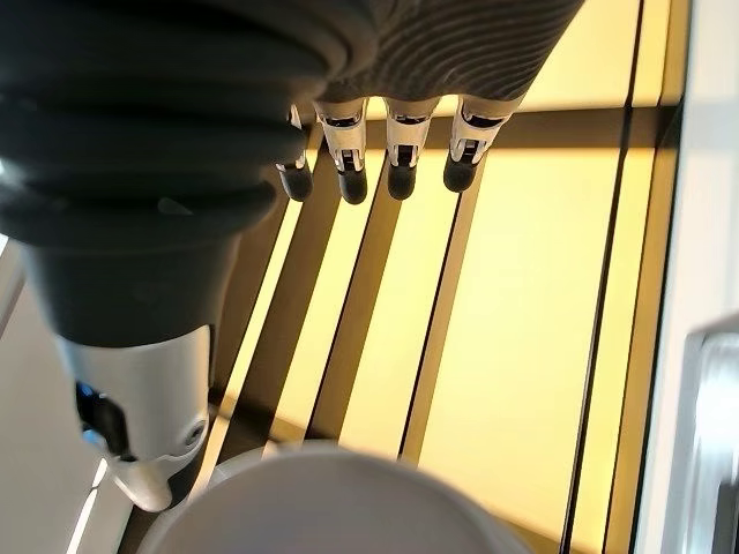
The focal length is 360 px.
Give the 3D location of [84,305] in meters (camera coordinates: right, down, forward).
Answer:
(-0.047, 0.002, 0.064)

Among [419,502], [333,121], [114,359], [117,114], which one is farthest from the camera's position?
[419,502]

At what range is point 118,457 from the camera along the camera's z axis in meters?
0.081

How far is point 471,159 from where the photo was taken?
0.149m

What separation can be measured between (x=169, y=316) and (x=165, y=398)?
0.068 feet

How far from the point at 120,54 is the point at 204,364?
0.197 ft

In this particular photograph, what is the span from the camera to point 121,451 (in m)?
0.080

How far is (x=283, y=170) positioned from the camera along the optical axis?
0.765ft

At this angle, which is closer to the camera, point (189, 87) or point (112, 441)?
point (189, 87)

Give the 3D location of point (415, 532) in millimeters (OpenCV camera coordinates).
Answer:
(34, 127, 195)

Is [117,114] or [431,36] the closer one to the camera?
[117,114]

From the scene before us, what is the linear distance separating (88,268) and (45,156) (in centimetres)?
1.8

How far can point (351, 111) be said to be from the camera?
0.421ft

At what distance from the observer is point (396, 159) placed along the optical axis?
0.168m

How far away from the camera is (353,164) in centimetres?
17.0

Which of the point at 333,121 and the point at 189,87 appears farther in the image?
the point at 333,121

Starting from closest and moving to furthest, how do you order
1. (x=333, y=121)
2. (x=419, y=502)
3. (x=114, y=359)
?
1. (x=114, y=359)
2. (x=333, y=121)
3. (x=419, y=502)

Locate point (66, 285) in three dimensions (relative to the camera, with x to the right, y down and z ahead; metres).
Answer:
(-0.048, -0.002, 0.061)

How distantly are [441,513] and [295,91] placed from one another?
0.204 metres

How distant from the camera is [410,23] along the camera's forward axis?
72 millimetres

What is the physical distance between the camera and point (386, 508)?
7.99 inches

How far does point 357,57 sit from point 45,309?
7.1 centimetres
